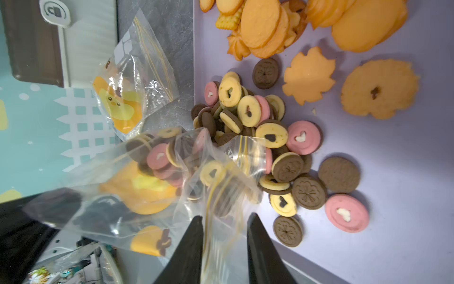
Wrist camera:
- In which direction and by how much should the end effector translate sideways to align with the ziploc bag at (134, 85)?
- 19.0 centimetres left
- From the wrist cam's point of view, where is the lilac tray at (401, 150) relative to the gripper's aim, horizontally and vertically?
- 13.1 centimetres right, 2.7 centimetres up
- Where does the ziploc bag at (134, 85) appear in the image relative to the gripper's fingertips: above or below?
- above
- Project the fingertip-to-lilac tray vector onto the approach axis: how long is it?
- 4.0 centimetres
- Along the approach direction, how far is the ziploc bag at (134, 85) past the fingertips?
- 28.4 centimetres
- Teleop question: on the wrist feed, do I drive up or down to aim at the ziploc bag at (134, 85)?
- up
